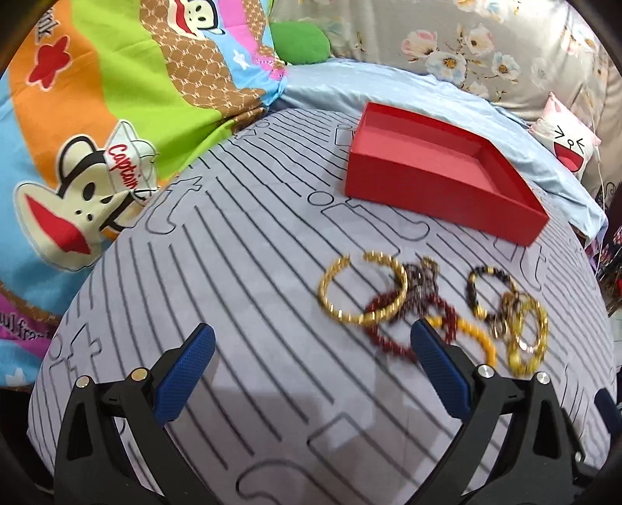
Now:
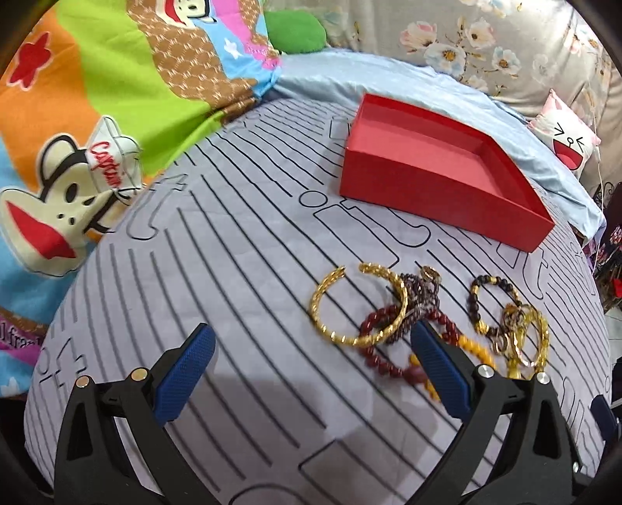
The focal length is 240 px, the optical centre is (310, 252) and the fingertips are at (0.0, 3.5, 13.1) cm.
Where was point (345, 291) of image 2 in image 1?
[351, 278]
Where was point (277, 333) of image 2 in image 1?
[289, 316]
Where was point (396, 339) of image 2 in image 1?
[398, 319]
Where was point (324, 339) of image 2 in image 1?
[332, 319]
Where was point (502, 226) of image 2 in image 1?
[499, 222]
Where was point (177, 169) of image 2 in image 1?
[193, 172]
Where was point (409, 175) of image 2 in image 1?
[410, 176]
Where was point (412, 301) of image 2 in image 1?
[412, 285]
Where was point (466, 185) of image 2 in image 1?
[465, 184]
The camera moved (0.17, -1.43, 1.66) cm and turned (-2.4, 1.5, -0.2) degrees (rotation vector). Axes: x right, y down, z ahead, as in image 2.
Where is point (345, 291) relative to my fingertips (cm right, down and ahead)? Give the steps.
Same point in image 1: (351, 278)
Lens distortion: small
With the camera's turn undone = (351, 278) rotated by (2.4, -1.5, 0.2) degrees = (344, 268)
Parallax in y = 268 − 291 = -23 px
Pixels from centre = 268 − 252 = 16 px
Depth = (focal length × move down − pixels from centre × move ahead) ÷ parallax = (240 × (-1.43) − 16 × 1.66) ÷ (-23) = (-343.2 − 26.56) ÷ (-23) = -369.76 ÷ (-23) = 16.1 cm
Right of the camera = (x − centre x) × depth ÷ focal length = (345 − 310) × 16.1 ÷ 240 = 2.3 cm
Down from the camera = (y − centre y) × depth ÷ focal length = (291 − 252) × 16.1 ÷ 240 = 2.6 cm
From the fingertips = (right, down, depth) − fingertips = (2.3, 2.6, 16.1) − (0.0, 3.5, 13.1) = (2.3, -0.9, 3.0) cm
Between the fingers? no
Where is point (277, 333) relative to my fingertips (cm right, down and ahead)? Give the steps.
Same point in image 1: (289, 316)
Lens distortion: too large to triangulate
Estimated depth ≈ 13.7 cm
Right of the camera ≈ -2.0 cm
Down from the camera ≈ 4.9 cm
From the fingertips = (right, down, depth) − fingertips = (-2.0, 4.9, 13.7) − (0.0, 3.5, 13.1) = (-2.0, 1.4, 0.6) cm
Between the fingers? maybe
